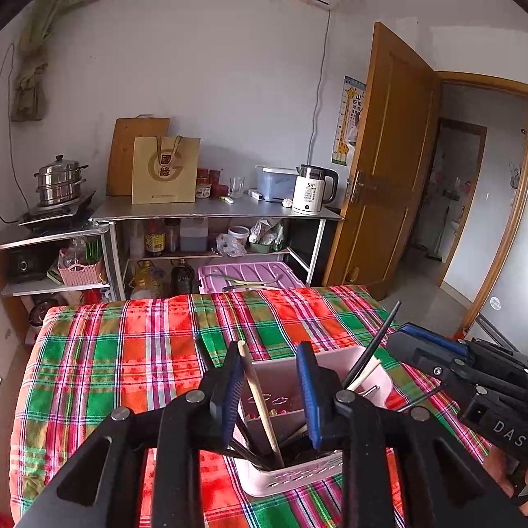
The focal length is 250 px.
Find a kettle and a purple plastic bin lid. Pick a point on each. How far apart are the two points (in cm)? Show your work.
Kettle: pixel (310, 182), depth ≈ 110.2 cm
Purple plastic bin lid: pixel (276, 272), depth ≈ 145.4 cm
Difference across the image ≈ 44.0 cm
Depth difference = 145.4 - 110.2 = 35.2 cm
Total distance = √(difference across the image² + depth difference²) = √(44.0² + 35.2²) = 56.3 cm
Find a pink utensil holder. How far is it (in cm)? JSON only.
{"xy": [278, 376], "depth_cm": 23.1}
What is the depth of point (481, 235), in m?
1.936
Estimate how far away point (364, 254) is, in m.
1.549
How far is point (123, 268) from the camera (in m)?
1.063
